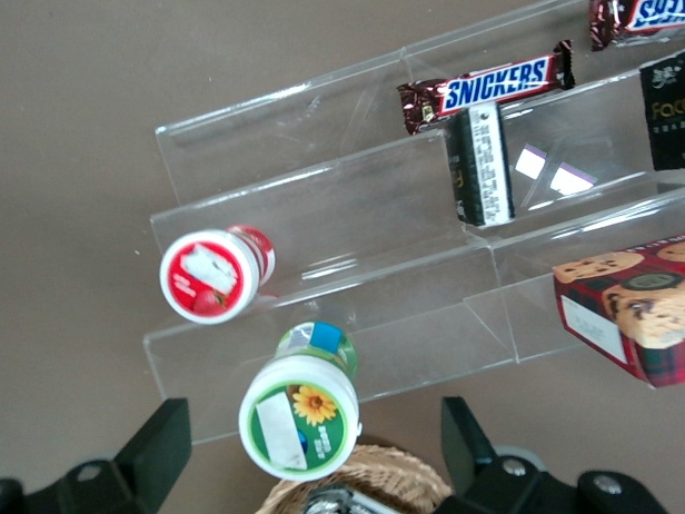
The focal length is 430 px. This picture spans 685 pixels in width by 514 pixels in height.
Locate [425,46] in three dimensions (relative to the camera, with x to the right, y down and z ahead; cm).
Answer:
(7.6, -19.4, 38.9)

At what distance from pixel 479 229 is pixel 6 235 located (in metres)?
0.456

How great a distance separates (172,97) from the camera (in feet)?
1.330

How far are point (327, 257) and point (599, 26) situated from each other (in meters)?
0.294

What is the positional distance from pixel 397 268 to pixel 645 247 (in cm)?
14.4

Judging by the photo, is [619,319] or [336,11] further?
[336,11]

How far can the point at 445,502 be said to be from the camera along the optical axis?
0.257ft

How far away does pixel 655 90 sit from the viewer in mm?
282

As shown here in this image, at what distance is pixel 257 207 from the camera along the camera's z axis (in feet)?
1.083

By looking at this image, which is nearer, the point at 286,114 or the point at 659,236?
the point at 659,236

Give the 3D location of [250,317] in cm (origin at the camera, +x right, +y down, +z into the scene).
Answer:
(-5.9, 3.9, 27.6)

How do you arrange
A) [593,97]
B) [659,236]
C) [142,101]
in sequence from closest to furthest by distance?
[659,236]
[593,97]
[142,101]

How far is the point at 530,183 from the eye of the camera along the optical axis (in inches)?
15.37

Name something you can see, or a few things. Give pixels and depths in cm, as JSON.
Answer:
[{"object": "green gum", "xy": [300, 415], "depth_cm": 19.1}]

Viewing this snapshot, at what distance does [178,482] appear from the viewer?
0.459m

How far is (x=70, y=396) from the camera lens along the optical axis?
1.479 feet

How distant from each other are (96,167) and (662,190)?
0.486m

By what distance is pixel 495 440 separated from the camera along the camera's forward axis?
43.7cm
